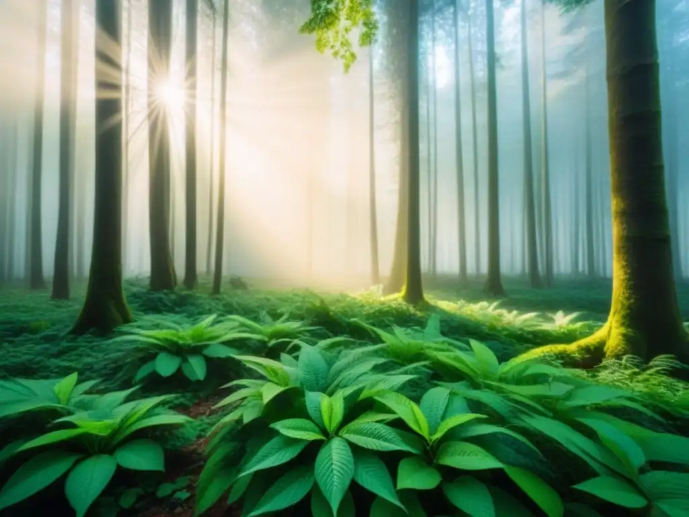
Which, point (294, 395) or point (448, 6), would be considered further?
point (448, 6)

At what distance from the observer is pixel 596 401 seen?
2268mm

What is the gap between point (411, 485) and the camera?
5.39 ft

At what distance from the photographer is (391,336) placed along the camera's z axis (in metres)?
4.04

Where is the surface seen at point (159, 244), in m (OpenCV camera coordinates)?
(-5.27, -0.41, 9.98)

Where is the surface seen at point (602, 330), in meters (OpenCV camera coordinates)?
(3.29, 0.92, 4.46)

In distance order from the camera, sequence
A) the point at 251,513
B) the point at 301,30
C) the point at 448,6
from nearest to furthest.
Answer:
the point at 251,513
the point at 301,30
the point at 448,6

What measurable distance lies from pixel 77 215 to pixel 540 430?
1147 inches

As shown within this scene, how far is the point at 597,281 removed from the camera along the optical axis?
2138 cm

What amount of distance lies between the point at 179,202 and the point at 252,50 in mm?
16743

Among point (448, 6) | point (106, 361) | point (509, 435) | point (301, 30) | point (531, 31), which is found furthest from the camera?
point (531, 31)

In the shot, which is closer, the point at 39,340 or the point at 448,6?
the point at 39,340

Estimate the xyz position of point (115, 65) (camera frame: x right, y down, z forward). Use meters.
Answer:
(-4.02, -3.38, 6.14)

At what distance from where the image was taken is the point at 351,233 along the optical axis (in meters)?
39.8

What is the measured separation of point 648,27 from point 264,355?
6199mm

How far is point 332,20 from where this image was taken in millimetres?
5117

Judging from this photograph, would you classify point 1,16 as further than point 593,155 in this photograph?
No

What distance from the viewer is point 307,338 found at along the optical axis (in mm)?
4863

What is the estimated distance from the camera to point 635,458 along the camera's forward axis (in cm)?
175

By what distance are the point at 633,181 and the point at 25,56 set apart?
26054 mm

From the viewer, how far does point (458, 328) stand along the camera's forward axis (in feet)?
21.8

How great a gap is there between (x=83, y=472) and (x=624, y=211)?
566 centimetres

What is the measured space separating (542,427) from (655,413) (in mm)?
1635
